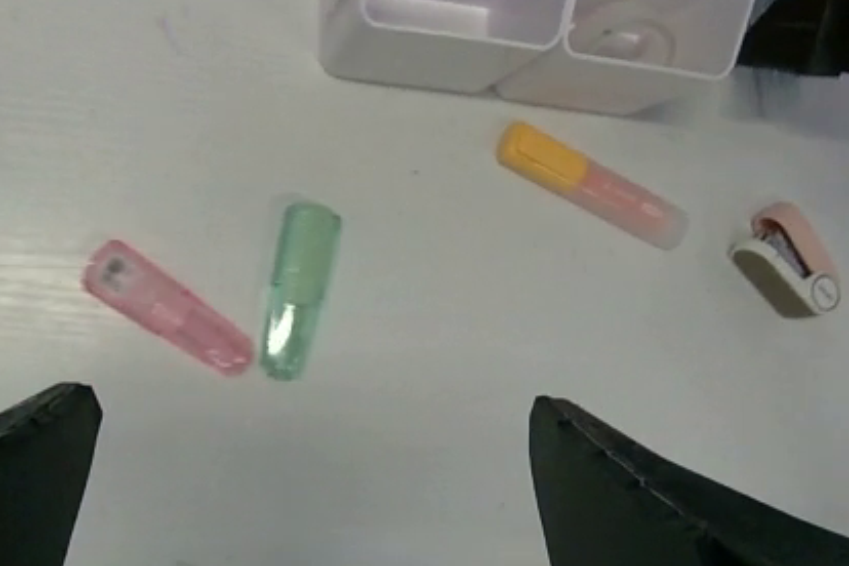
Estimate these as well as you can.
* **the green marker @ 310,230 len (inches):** 3
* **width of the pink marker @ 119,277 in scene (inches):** 1
